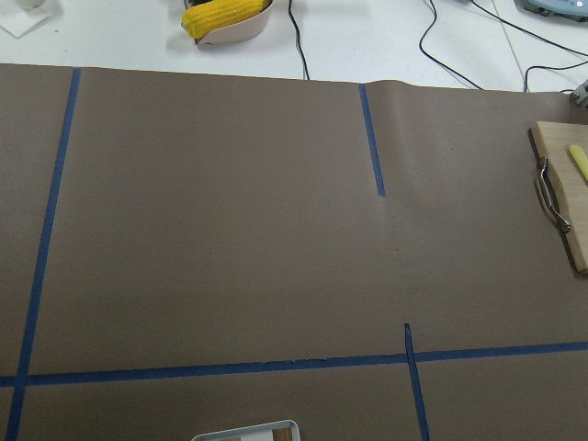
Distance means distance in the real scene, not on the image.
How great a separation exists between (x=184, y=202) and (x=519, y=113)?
532mm

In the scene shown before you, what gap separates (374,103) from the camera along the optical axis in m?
0.631

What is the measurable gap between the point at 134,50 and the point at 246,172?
362 millimetres

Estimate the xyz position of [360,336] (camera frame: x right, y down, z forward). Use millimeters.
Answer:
(74, 128, 481)

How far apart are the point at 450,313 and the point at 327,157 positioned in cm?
25.2

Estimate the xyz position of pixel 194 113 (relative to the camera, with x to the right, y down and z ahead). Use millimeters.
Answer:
(-134, -147, 573)

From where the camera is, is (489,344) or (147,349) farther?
(489,344)

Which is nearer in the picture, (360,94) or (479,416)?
(479,416)

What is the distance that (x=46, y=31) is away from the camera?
717 mm

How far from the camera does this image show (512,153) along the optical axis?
2.074ft

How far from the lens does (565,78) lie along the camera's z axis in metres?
0.896

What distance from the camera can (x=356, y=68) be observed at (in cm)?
80.4

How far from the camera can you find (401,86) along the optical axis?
2.140 ft

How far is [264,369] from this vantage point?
0.450 m

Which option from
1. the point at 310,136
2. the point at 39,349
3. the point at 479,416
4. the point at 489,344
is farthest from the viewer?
the point at 310,136

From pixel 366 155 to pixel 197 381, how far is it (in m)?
0.357

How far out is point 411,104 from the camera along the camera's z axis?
2.104 ft

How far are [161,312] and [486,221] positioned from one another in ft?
1.404

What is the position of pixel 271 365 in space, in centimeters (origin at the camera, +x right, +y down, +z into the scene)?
(-2.4, 15.1, 45.3)

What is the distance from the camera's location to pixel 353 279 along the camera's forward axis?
0.509 m

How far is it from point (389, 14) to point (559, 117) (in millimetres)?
405

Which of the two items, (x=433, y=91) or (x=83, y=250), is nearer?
(x=83, y=250)

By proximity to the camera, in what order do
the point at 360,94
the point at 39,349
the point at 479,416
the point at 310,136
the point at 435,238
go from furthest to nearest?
the point at 360,94 > the point at 310,136 > the point at 435,238 > the point at 479,416 > the point at 39,349
